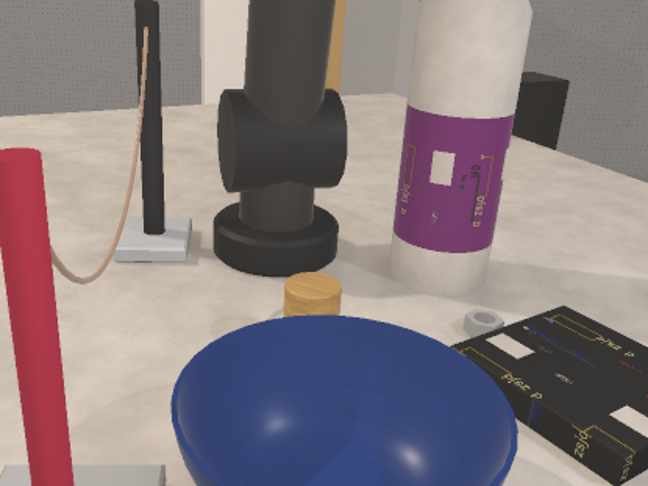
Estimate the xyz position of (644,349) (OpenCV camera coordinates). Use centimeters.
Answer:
(22.4, 7.4, 50.7)

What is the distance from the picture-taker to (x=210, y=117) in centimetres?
115.4

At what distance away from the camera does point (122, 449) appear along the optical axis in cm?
40.0

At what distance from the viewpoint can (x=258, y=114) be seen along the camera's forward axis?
57.9 cm

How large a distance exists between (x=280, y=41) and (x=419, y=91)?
11.8 cm

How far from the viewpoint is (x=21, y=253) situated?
0.808ft

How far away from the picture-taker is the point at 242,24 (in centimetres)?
268.7

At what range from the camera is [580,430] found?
418 mm

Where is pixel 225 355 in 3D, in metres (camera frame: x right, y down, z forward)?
(-0.056, 0.064, 0.394)

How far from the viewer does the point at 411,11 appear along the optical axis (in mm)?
1927

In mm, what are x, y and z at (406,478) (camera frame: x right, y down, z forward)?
(45, 130, 388)

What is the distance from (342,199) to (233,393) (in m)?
0.453

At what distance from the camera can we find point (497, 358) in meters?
0.481

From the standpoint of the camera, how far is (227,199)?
0.798 meters
